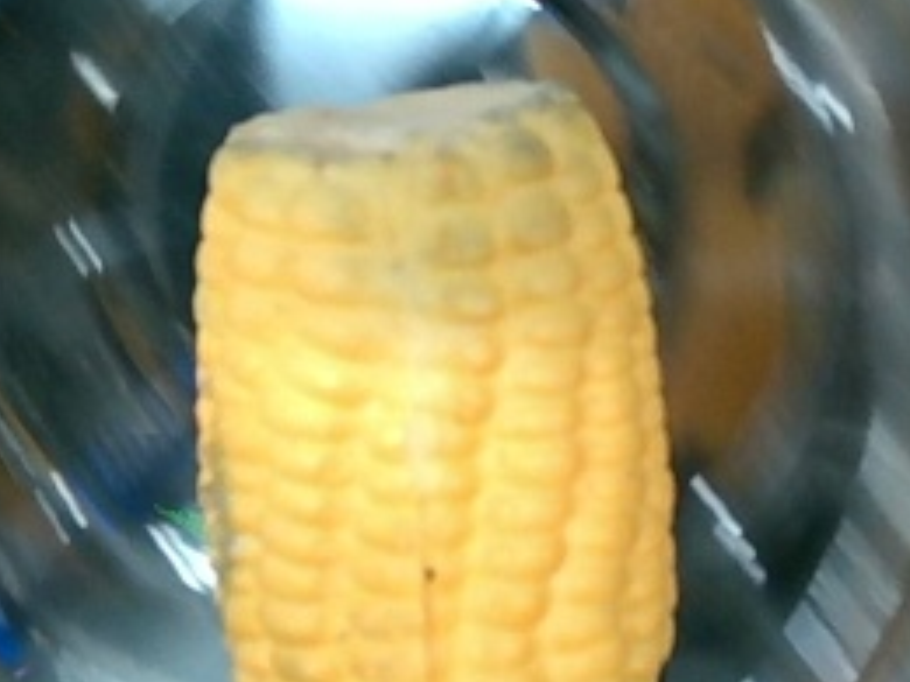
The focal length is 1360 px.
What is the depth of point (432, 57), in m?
0.24
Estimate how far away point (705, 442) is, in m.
0.24
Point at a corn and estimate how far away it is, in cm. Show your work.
Position in the image: (439, 498)
Opposite edges: (223, 594), (669, 558)
Size in the image = √((669 − 223)² + (594 − 558)²) = 447 px
True size ≈ 4.1 cm
Distance = focal length × true size / size in the image = 1360 × 4.1 / 447 = 12.5 cm
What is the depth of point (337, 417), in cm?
11.4
